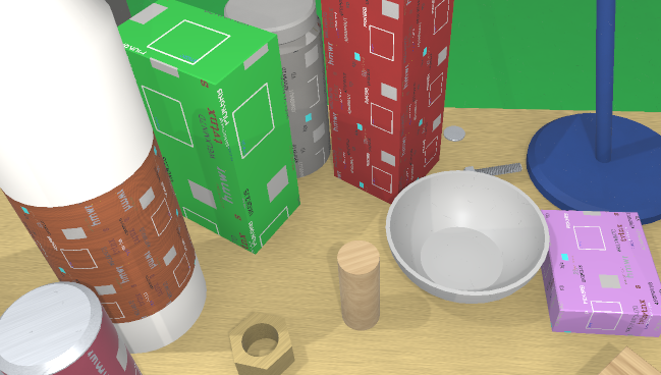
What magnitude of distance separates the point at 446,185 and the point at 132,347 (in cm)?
26.0

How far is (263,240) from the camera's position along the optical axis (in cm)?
49.4

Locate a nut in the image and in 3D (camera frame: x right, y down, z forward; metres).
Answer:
(257,332), at (-0.051, 0.100, 0.434)

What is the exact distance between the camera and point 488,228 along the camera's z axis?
0.487 m

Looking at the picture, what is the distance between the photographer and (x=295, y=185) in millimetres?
505

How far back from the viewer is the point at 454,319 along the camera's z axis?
443 millimetres

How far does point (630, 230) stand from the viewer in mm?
453

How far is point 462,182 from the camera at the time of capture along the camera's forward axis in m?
0.488

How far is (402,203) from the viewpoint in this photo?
0.475 metres

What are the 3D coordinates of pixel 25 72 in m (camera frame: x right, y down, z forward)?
(-0.133, -0.050, 0.271)

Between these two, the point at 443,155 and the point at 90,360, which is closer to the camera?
the point at 90,360

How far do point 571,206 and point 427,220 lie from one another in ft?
0.372

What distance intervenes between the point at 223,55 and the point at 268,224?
0.152 metres

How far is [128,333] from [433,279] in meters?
0.217

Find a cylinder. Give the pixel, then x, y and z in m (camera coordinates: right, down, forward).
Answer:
[360,284], at (0.019, 0.062, 0.400)

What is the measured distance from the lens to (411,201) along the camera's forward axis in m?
0.483

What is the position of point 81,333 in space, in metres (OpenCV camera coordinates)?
(-0.118, 0.069, 0.298)

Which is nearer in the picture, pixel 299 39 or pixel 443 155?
pixel 299 39

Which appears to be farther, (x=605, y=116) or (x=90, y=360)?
(x=605, y=116)

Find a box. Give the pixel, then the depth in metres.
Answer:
[387, 52], 0.413 metres
